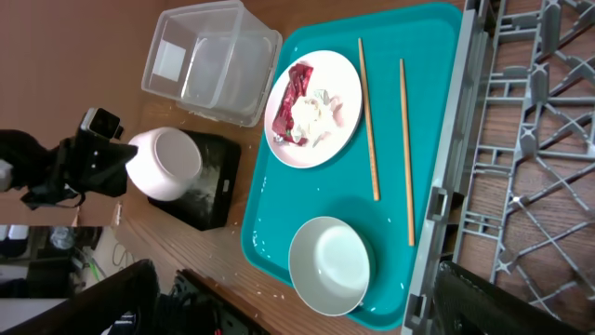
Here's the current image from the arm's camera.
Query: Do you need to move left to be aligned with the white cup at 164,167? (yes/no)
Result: Yes
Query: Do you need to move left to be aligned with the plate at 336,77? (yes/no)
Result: No
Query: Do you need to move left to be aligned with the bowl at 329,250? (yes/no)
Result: No
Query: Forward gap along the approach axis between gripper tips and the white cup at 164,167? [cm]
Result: 31.5cm
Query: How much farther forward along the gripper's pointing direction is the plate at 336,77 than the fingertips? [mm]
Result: 401mm
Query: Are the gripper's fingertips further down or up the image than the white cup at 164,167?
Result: Down
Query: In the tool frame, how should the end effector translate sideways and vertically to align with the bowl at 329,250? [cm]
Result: 4.6cm right and 21.0cm down
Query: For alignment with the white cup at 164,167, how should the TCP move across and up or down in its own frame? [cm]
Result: 18.8cm left and 10.8cm down
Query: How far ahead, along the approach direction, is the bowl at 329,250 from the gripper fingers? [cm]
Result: 26.2cm
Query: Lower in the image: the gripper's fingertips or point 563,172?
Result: The gripper's fingertips
